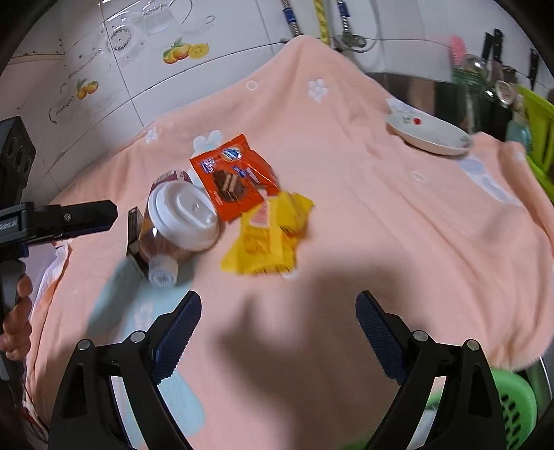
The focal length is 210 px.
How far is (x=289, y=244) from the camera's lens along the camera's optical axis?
0.193m

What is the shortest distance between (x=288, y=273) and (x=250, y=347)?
7.2 cm

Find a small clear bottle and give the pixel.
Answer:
[160, 268]

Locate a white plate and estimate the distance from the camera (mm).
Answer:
[427,133], 307 mm

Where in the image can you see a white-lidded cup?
(182, 215)

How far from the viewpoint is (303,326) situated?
150mm

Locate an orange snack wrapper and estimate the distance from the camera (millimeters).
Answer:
[232, 176], 265 millimeters

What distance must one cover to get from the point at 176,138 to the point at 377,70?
549mm

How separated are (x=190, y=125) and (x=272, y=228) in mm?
326

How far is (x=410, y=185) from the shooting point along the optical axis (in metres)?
0.212

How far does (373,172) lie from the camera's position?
252 millimetres

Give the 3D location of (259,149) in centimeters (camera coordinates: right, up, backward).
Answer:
(-3.2, 16.4, -38.2)

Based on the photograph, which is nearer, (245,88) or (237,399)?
(237,399)

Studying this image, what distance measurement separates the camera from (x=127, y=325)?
0.185 m

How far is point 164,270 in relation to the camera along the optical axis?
179 millimetres

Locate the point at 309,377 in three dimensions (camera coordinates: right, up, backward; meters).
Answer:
(0.023, -0.097, -0.122)

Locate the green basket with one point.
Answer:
(512, 401)

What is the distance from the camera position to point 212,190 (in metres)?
0.256

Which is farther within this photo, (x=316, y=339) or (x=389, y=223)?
(x=389, y=223)

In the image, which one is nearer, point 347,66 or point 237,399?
point 237,399

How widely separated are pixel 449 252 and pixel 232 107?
43.4 cm

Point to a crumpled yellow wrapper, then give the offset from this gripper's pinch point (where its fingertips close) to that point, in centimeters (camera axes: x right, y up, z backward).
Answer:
(270, 235), offset (-0.6, 3.6, -6.8)

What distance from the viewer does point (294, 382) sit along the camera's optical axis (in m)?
0.121
